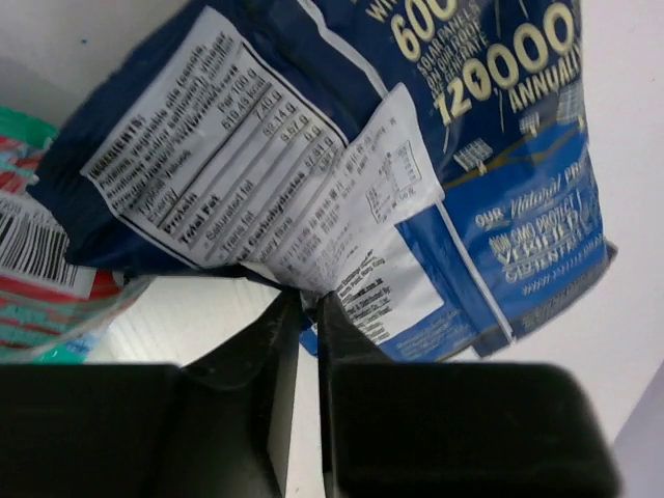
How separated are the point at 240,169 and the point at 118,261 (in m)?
0.043

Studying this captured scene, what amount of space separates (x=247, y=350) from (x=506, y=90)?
0.348 feet

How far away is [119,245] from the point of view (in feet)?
0.365

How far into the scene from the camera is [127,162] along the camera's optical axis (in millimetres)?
105

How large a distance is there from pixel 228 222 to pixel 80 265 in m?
0.042

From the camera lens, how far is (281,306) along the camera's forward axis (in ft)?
0.399

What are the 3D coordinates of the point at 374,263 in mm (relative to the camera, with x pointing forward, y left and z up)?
(142, -17, -3)

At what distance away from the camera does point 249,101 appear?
0.356 feet

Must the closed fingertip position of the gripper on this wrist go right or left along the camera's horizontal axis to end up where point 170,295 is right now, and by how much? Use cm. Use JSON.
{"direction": "left", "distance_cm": 5.3}

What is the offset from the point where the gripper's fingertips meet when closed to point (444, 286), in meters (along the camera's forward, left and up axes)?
(0.005, -0.051, 0.004)

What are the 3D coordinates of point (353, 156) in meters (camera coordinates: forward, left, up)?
(0.121, -0.009, 0.029)

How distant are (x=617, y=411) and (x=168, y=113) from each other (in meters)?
0.598

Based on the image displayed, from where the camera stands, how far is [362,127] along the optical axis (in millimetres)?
120

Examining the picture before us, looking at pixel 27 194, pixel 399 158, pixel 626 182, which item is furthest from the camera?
pixel 626 182

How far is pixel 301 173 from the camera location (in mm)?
117

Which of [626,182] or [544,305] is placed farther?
[626,182]

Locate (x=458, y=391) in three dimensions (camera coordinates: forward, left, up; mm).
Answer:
(33, -11, -11)

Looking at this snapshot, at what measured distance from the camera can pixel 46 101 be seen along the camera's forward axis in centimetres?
10.8

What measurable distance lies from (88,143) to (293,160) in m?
0.053

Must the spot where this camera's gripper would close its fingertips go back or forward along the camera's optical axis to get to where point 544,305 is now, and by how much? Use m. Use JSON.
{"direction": "forward", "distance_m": 0.021}

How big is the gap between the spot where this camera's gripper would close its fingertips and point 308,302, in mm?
12

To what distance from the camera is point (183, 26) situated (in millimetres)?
101

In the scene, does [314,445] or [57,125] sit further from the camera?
[314,445]

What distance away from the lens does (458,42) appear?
4.58 inches

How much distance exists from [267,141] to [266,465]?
0.262 ft

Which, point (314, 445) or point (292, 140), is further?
point (314, 445)

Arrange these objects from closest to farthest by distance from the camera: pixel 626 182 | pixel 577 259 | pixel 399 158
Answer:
pixel 399 158 < pixel 577 259 < pixel 626 182
